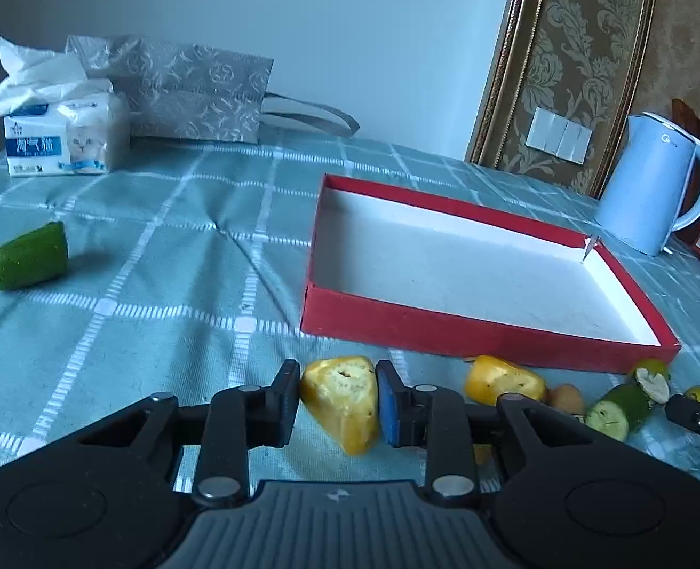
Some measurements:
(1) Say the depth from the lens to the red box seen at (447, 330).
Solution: The red box seen at (447, 330) is at a depth of 8.9 in.
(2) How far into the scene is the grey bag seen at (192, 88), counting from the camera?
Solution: Seen from the camera, the grey bag seen at (192, 88) lies at a depth of 17.2 in.
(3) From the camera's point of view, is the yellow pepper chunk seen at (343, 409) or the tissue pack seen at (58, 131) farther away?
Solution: Depth comparison of the tissue pack seen at (58, 131) and the yellow pepper chunk seen at (343, 409): the farther is the tissue pack.
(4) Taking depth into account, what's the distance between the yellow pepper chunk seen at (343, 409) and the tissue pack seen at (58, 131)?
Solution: The yellow pepper chunk seen at (343, 409) and the tissue pack seen at (58, 131) are 15.2 in apart.
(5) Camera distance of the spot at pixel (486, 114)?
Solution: The estimated depth of the spot at pixel (486, 114) from the camera is 28.0 in.
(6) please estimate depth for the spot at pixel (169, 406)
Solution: The spot at pixel (169, 406) has a depth from the camera of 3.5 in.
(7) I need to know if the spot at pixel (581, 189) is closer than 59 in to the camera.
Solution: yes
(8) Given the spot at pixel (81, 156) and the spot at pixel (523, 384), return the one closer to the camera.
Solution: In the depth comparison of the spot at pixel (81, 156) and the spot at pixel (523, 384), the closer one is the spot at pixel (523, 384).
